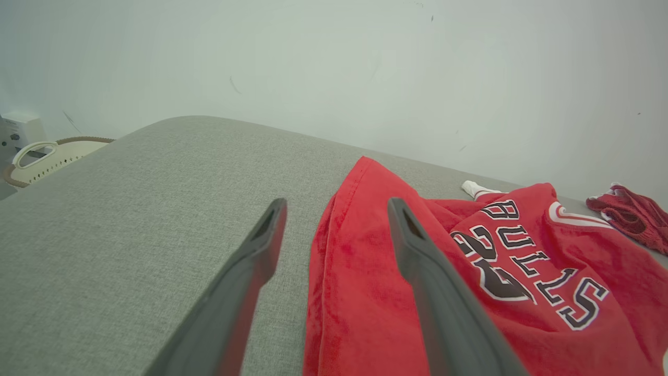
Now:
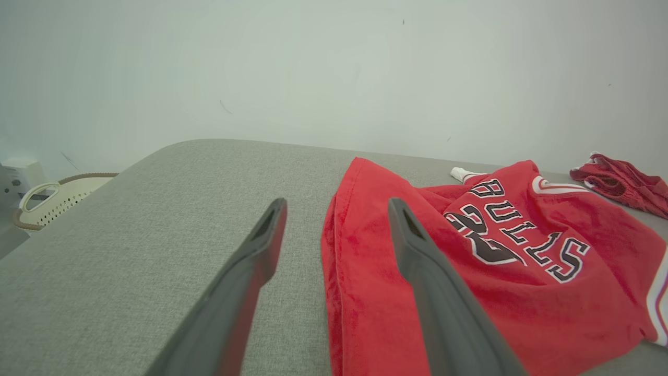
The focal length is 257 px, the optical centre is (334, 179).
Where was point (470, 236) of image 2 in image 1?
[480, 264]
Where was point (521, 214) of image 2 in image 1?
[534, 242]
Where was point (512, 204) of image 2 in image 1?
[526, 230]
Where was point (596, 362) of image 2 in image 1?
out of view
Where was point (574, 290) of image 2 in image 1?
[587, 341]
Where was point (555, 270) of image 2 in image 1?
[567, 313]
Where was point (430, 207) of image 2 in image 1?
[437, 223]
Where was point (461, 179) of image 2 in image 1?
[473, 194]
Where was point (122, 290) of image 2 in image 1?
[82, 274]
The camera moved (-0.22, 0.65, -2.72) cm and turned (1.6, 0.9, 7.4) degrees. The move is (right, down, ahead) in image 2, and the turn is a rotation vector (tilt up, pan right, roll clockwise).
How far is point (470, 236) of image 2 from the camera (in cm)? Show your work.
Same point in image 1: (480, 264)
Lens distortion: small
Without the rotation = (480, 264) rotated by (-1.6, -0.9, -7.4) degrees = (486, 252)
Parallax in x = 486 - 470 = 16 px
Pixels from centre = 486 - 334 = 152 px
Depth = (focal length · move right - pixels from centre · move ahead) / parallax = (257 · (-0.22) - 152 · (-2.72)) / 16 = (-56.54 - (-413.44)) / 16 = 356.9 / 16 = 22.3 cm
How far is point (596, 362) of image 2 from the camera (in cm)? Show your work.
Same point in image 1: out of view, so can't triangulate
Depth ≈ 17.0 cm
